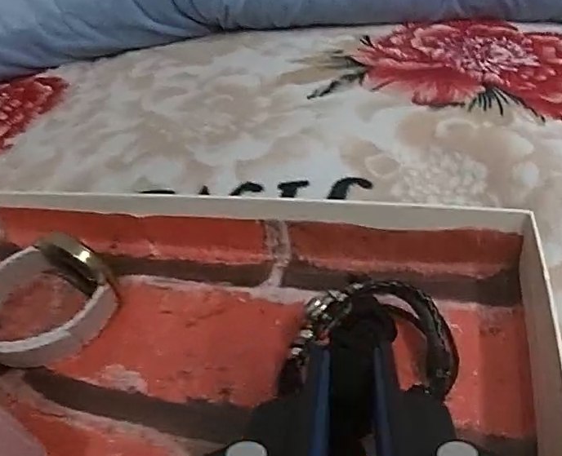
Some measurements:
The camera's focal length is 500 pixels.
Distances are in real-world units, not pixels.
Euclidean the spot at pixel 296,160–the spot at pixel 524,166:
14.2 centimeters.
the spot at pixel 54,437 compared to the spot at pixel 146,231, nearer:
The spot at pixel 54,437.
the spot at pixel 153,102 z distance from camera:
44.9 centimeters.
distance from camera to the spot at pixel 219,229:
25.7 centimeters.
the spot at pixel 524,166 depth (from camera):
25.9 centimeters.
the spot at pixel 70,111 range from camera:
47.7 centimeters.
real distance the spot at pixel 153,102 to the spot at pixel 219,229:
24.1 centimeters.
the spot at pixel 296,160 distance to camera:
32.2 centimeters.
